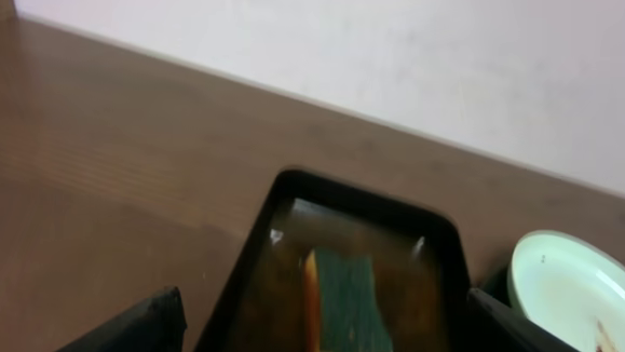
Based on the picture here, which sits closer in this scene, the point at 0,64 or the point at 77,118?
the point at 77,118

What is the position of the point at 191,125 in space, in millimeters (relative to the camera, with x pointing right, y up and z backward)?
(-153, 63, -450)

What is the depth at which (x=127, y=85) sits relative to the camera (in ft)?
1.618

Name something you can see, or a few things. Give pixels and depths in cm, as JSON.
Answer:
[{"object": "plain pale wall", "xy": [407, 52], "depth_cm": 53.5}]

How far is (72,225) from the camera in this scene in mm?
287

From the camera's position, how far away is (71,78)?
472 millimetres

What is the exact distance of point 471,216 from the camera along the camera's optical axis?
0.441 metres

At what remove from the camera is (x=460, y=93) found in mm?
559

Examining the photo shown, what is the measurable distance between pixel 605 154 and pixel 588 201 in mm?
87

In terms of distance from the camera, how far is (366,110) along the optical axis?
23.41 inches

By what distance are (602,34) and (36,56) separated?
0.799m

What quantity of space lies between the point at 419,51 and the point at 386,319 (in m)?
0.409

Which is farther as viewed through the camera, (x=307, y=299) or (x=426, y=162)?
(x=426, y=162)

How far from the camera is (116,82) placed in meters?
0.494

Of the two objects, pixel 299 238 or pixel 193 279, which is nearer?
pixel 193 279

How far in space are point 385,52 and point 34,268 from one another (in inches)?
19.47

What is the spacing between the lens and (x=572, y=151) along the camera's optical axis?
1.907 ft

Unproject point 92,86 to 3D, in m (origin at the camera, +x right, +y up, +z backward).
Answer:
(-0.289, 0.117, -0.467)
